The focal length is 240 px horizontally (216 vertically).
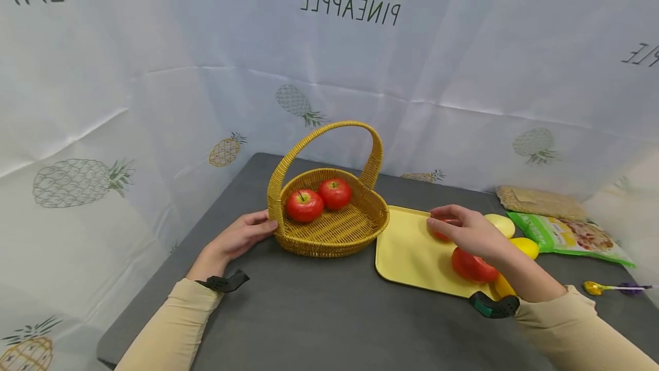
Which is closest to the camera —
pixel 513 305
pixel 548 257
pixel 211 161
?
pixel 513 305

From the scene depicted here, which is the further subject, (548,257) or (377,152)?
(548,257)

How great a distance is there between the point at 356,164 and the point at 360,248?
0.999 ft

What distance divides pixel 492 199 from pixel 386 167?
1.081ft

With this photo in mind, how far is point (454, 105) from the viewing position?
21.54 inches

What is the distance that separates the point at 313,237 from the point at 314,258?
0.053 meters

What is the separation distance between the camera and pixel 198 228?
52.9 cm

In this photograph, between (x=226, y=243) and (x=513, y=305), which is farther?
(x=226, y=243)

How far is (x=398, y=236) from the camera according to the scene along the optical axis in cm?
55.7

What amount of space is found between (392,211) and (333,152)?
0.860ft

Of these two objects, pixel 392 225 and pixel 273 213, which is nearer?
pixel 273 213

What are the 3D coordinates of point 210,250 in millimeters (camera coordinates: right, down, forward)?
(-210, 128, 417)

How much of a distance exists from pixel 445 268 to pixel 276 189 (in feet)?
1.326

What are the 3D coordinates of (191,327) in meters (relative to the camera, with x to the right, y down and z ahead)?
(-0.200, 0.228, 0.341)

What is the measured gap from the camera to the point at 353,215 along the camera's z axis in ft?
1.954

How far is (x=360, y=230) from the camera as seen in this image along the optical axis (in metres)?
0.566

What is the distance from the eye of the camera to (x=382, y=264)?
1.626 ft

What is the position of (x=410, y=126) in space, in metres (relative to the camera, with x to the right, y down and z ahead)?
(0.207, -0.166, 0.608)

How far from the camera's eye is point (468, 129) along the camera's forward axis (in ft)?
1.952

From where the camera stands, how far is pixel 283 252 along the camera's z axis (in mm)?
517

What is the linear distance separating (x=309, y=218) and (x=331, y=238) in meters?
0.073

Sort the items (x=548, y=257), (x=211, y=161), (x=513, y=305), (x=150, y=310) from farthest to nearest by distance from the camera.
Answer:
(x=211, y=161) → (x=548, y=257) → (x=150, y=310) → (x=513, y=305)

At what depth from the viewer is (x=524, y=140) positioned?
0.600m
